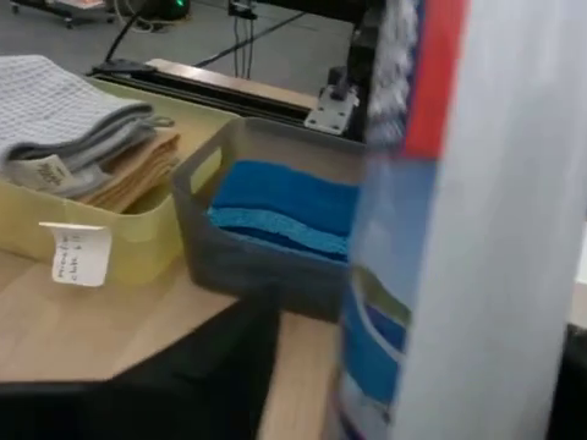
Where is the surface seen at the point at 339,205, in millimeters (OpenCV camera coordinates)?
(32, -10, 270)

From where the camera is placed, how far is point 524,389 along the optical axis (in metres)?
0.06

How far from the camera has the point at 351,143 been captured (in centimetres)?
33.9

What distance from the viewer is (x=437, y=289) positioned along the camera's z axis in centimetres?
5.7

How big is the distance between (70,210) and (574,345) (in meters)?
0.26

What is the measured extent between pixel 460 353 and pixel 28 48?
3910 mm

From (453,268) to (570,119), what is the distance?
28mm

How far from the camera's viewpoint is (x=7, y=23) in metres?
3.54

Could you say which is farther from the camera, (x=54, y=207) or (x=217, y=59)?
(x=217, y=59)

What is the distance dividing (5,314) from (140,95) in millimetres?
239

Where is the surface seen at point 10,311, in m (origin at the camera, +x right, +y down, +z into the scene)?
(-0.175, 0.057, 0.261)

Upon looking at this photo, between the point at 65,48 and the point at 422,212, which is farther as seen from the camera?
the point at 65,48

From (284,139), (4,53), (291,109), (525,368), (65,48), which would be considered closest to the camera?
(525,368)

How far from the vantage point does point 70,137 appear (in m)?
0.29

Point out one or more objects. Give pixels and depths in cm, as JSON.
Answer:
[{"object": "dark grey tray", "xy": [212, 238], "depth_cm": 26.1}]

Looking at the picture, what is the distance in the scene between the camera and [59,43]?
3351 mm

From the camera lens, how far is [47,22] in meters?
3.75

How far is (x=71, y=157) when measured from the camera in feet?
0.91
